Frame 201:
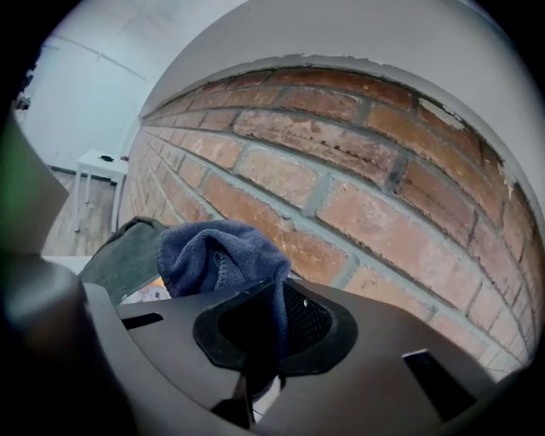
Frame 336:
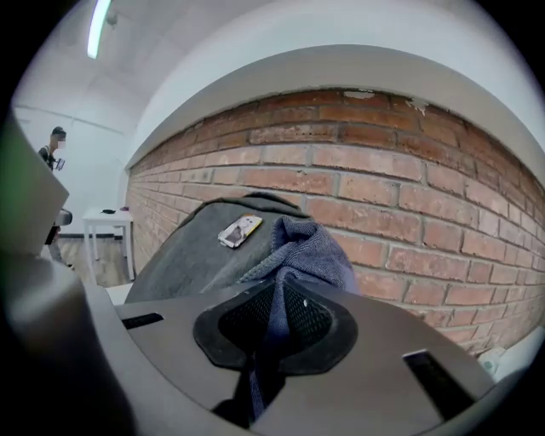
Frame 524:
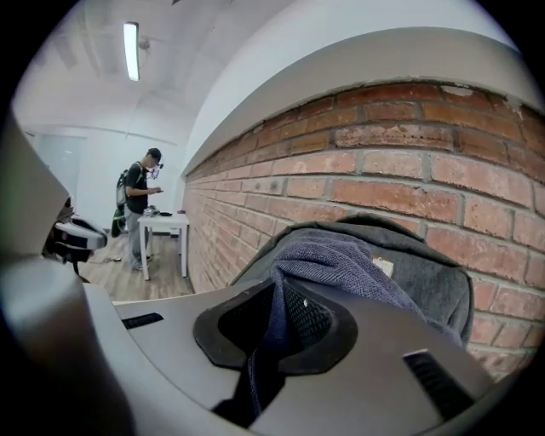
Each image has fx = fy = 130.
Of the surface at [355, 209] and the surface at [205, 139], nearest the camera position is the surface at [355, 209].
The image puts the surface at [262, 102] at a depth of 286 mm.
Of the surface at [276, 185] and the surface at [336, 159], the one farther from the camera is the surface at [276, 185].
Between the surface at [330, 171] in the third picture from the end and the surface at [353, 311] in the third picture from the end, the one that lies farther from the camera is the surface at [330, 171] in the third picture from the end.
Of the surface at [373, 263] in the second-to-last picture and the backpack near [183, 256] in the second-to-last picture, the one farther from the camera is the surface at [373, 263] in the second-to-last picture.
